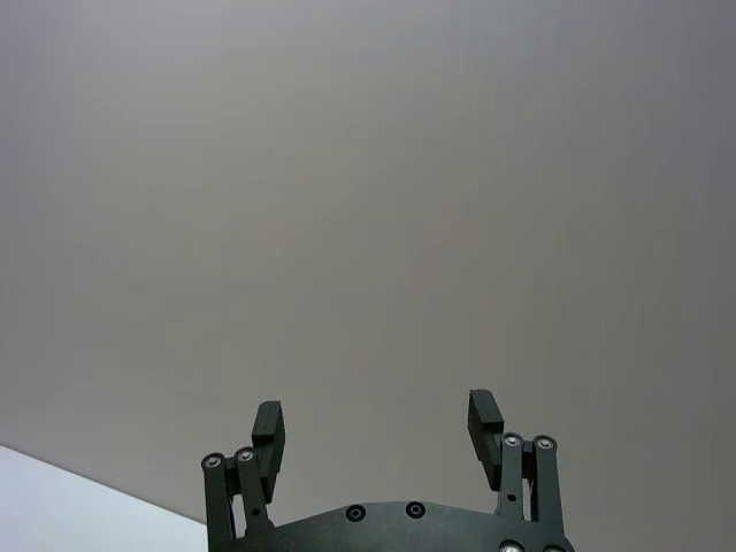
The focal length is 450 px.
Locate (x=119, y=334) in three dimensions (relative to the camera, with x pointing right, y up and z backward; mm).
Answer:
(-275, -64, -501)

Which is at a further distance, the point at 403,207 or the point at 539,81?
the point at 403,207

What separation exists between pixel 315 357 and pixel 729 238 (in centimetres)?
32.0

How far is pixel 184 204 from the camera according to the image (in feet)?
1.491

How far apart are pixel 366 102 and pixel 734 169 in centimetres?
26.1

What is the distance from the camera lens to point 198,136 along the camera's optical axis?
17.42 inches

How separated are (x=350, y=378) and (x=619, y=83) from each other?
0.998 feet

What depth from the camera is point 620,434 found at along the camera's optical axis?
318mm

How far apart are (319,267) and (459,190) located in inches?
5.46

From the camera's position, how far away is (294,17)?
0.394 meters

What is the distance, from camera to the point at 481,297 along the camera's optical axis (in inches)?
13.79

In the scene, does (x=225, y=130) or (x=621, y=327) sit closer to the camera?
(x=621, y=327)

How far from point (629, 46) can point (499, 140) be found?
0.100 meters

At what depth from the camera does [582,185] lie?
31.7 cm

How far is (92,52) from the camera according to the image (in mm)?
485

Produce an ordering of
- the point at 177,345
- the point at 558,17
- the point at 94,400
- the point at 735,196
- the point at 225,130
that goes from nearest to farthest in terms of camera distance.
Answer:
the point at 735,196, the point at 558,17, the point at 225,130, the point at 177,345, the point at 94,400

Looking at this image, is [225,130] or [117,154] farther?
[117,154]

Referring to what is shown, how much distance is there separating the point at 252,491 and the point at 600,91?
1.065ft

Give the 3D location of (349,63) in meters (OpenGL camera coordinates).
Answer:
(-0.014, 0.179, -0.379)

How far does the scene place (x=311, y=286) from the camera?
0.408m

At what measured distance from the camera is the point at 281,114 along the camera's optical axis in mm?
406

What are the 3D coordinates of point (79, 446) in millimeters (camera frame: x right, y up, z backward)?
(-342, -204, -537)

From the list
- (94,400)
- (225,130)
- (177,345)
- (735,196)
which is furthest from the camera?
(94,400)
